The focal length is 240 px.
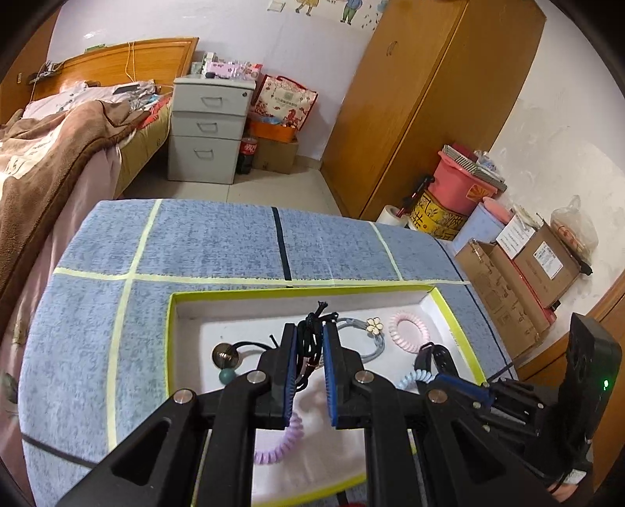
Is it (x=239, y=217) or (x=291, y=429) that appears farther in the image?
(x=239, y=217)

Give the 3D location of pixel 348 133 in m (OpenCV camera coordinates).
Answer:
(0.239, -0.812, 1.268)

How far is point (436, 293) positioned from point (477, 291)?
511mm

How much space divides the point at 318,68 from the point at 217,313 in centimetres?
165.1

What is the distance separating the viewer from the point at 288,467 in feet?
0.399

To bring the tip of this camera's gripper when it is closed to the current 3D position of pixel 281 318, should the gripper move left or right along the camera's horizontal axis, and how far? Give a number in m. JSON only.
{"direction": "left", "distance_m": 0.023}

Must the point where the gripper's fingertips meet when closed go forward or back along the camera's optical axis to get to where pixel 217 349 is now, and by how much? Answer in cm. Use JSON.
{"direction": "forward", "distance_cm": 2.9}

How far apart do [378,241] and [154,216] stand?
0.300 m

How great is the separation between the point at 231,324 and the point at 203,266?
0.226ft

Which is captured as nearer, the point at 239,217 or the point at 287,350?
the point at 287,350

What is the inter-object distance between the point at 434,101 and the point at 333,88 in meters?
0.849

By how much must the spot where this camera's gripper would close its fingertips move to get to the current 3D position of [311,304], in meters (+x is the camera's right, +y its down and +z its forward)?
(0.003, -0.003, 0.078)

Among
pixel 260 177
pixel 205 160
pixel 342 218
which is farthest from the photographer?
pixel 260 177

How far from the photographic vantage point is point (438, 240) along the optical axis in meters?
0.422

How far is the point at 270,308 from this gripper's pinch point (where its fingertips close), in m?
0.072

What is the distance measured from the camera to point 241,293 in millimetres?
176

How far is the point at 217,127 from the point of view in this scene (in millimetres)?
963

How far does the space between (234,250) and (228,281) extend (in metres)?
0.042

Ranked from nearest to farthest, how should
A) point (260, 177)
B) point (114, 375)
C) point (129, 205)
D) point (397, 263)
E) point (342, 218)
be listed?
1. point (114, 375)
2. point (129, 205)
3. point (397, 263)
4. point (342, 218)
5. point (260, 177)

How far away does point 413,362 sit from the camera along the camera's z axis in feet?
0.700

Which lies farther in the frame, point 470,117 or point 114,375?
point 470,117

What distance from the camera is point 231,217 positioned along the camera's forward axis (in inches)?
10.76

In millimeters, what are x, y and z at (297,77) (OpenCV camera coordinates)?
(-73, -1226, 1180)

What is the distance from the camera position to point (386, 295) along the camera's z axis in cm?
24.1

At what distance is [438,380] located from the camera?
0.163 metres

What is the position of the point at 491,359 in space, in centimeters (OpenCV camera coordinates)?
(26.1, 13.0, 25.1)

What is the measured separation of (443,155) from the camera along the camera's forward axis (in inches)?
33.30
